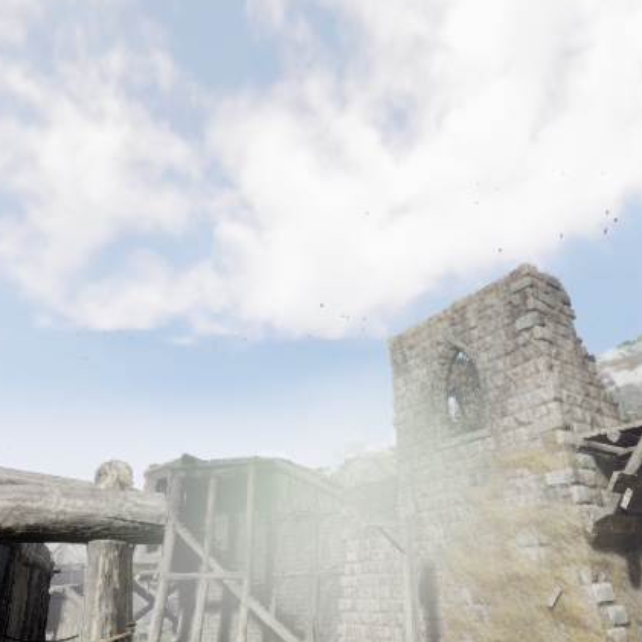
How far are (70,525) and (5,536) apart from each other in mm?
571

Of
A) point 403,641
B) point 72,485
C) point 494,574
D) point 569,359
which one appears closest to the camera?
point 72,485

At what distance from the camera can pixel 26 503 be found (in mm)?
5272

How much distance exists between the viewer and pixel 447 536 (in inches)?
519

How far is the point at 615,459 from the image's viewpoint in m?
12.2

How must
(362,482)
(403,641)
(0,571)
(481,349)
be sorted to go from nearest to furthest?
(0,571)
(481,349)
(403,641)
(362,482)

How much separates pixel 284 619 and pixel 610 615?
18.0m

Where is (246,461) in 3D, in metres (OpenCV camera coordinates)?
(-3.80, 7.57, 25.71)

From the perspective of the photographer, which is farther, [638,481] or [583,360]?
[583,360]

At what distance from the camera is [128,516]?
5.56 m

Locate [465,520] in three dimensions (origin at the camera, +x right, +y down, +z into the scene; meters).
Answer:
(4.03, 5.59, 12.76)

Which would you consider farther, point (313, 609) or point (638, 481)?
point (313, 609)

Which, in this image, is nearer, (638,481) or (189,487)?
(638,481)

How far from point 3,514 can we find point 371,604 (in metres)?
15.1

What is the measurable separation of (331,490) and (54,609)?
23.7 meters

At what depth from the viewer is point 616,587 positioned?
1000 centimetres

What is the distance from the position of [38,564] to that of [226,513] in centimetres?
1281

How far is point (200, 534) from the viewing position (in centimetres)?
2717

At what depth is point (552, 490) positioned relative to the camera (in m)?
10.9

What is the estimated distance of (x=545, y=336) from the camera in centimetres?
1244

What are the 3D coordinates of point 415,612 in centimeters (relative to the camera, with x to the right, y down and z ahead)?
(239, 735, 1152)

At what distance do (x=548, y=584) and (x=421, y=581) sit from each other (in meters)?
4.21

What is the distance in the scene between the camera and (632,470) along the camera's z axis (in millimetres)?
10135
